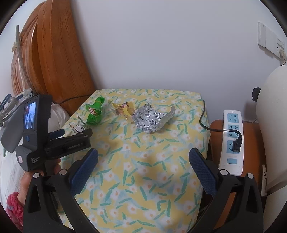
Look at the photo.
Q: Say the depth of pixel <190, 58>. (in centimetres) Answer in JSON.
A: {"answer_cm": 27.1}
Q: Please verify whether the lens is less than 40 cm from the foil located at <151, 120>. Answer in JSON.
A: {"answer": true}
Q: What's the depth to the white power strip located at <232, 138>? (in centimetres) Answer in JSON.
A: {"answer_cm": 19.0}
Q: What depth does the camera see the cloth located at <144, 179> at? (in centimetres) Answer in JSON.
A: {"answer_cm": 16.4}
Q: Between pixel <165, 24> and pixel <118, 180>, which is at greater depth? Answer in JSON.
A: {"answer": "pixel <165, 24>"}
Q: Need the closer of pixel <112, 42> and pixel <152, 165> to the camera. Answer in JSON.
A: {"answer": "pixel <152, 165>"}
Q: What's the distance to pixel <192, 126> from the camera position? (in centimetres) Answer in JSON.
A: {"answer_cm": 22.4}
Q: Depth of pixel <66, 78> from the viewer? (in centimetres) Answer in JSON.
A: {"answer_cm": 29.4}
